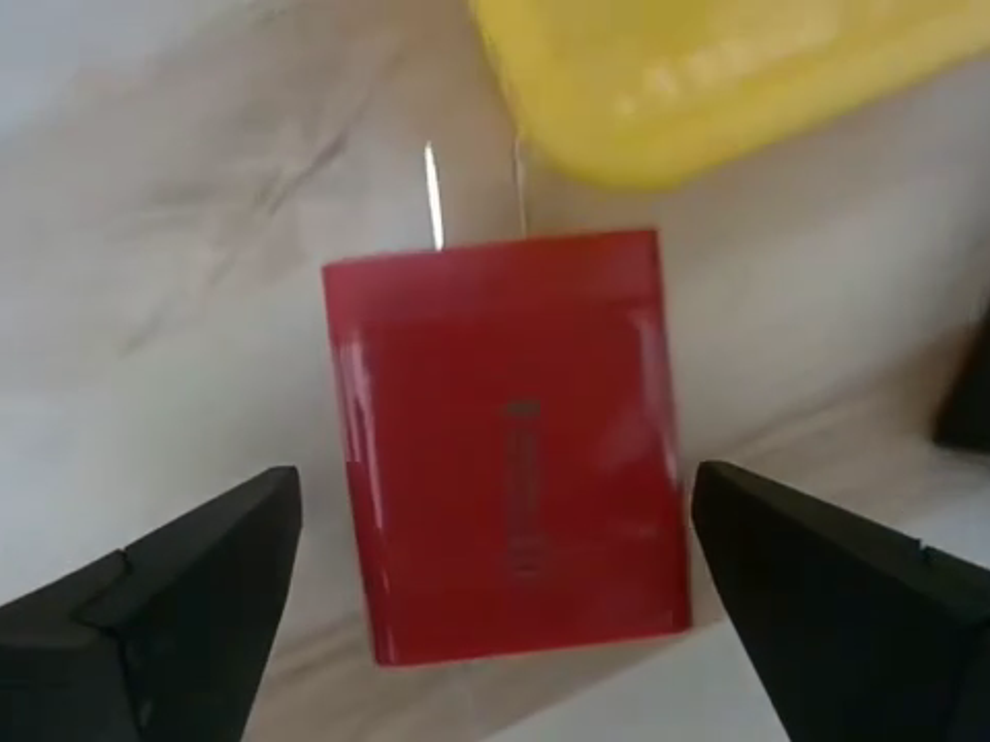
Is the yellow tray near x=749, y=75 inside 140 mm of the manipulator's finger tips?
yep
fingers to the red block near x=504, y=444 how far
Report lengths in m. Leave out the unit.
0.024
